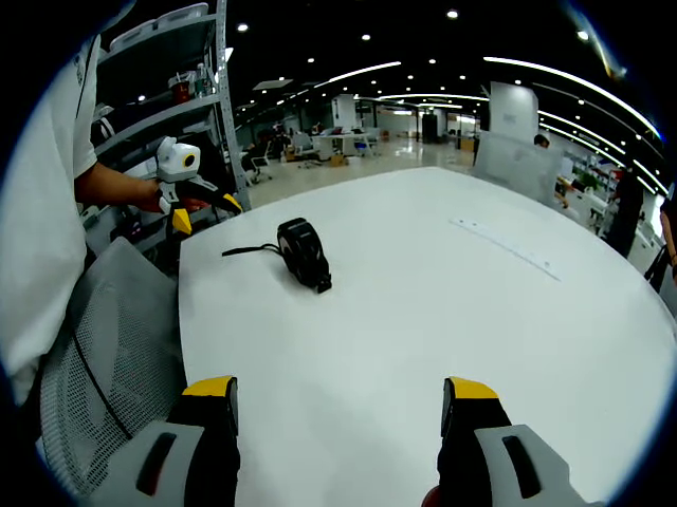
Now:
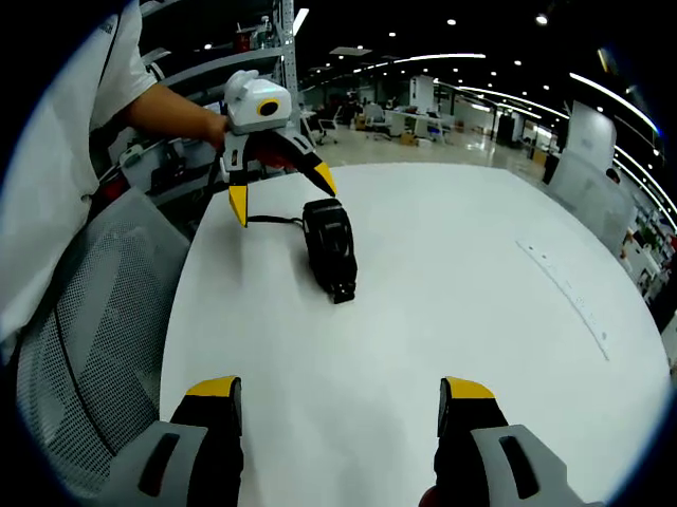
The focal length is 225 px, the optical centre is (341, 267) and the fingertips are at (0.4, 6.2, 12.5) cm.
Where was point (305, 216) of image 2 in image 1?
[280, 234]
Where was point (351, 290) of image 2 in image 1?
[328, 280]
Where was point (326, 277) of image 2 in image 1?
[307, 275]
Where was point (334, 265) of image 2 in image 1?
[312, 264]
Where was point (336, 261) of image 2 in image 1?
[312, 264]
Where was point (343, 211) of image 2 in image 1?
[309, 225]
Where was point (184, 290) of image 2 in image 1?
[187, 320]
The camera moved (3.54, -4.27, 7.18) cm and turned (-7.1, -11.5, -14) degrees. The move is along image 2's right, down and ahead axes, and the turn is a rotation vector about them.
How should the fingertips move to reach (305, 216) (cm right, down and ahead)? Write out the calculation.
In image 1: (280, 234)
Lens distortion: small
Corrected for the turn = (280, 234) rotated by (7.1, 11.5, 14) degrees = (338, 198)
Shift in x = 338 - 305 = 33 px
Pixels from centre = 338 - 341 = -3 px
Depth = (focal length * move right - pixels from centre * move ahead) / shift = (225 * 3.54 - (-3) * 7.18) / 33 = (796.5 - (-21.54)) / 33 = 818.04 / 33 = 24.8 cm
Right of the camera ≈ -4.2 cm
Down from the camera ≈ -5.9 cm
Offset = (right, down, depth) - fingertips = (-4.2, -5.9, 24.8) - (0.4, 6.2, 12.5) = (-4.6, -12.1, 12.3) cm
Between the fingers? no
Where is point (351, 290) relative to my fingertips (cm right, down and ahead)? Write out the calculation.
In image 1: (328, 280)
Lens distortion: small
Corrected for the turn = (328, 280) rotated by (7.1, 11.5, 14) degrees = (374, 254)
Shift in y = 254 - 290 = -36 px
Pixels from centre = 254 - 267 = -13 px
Depth = (focal length * move down - pixels from centre * move ahead) / shift = (225 * (-4.27) - (-13) * 7.18) / (-36) = (-960.75 - (-93.34)) / (-36) = -867.41 / (-36) = 24.1 cm
Right of the camera = (x - centre x) * depth / focal length = (351 - 341) * 24.1 / 225 = 1.1 cm
Down from the camera = (y - centre y) * depth / focal length = (290 - 267) * 24.1 / 225 = 2.5 cm
Offset = (right, down, depth) - fingertips = (1.1, 2.5, 24.1) - (0.4, 6.2, 12.5) = (0.7, -3.7, 11.6) cm
Between the fingers? no
